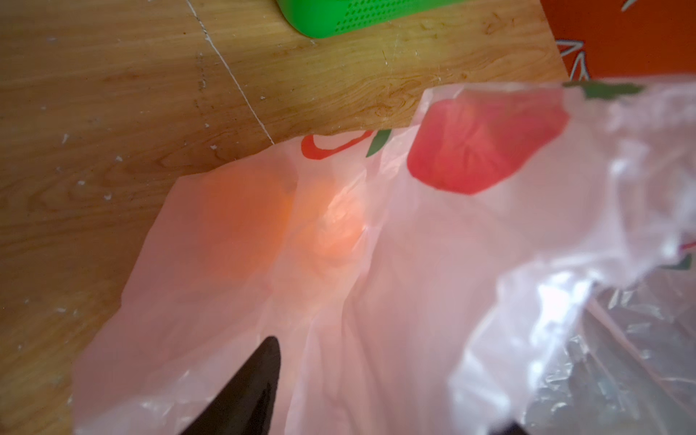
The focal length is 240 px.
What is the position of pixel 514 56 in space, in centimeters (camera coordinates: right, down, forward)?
(26.4, -23.5, 39.4)

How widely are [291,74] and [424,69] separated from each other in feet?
0.572

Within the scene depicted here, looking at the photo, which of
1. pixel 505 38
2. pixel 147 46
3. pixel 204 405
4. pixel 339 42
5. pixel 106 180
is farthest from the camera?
pixel 505 38

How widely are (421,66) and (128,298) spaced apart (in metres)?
0.368

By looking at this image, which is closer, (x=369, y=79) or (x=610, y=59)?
(x=369, y=79)

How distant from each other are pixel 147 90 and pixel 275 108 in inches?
3.92

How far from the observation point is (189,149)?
20.2 cm

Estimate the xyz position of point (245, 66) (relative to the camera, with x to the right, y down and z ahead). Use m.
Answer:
(-0.099, -0.127, 0.228)

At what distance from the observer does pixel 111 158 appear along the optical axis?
182 mm

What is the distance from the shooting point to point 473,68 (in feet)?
1.153

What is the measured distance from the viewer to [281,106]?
236 millimetres

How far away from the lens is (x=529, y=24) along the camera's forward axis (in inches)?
16.69

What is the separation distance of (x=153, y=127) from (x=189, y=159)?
0.034m

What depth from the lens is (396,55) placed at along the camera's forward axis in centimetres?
29.8

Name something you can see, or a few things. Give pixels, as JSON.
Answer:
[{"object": "orange", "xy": [244, 230]}, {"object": "film", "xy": [376, 281]}]

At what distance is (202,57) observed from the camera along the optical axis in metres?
0.215

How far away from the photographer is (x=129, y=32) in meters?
0.196

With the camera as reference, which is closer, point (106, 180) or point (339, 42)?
point (106, 180)
